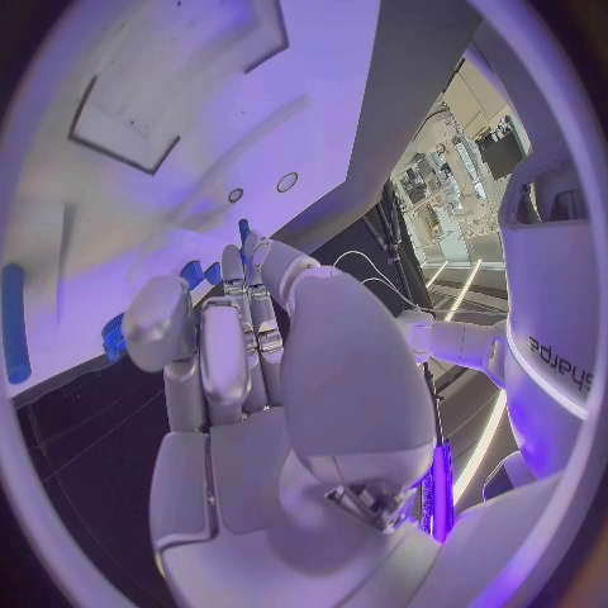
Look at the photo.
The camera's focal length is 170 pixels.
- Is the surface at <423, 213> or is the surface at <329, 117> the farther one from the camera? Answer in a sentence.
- I think the surface at <423, 213>.
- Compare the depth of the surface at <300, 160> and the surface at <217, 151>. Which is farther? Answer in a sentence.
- The surface at <300, 160> sits farther back.
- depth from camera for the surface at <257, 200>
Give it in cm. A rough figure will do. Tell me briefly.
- About 14 cm from the camera.
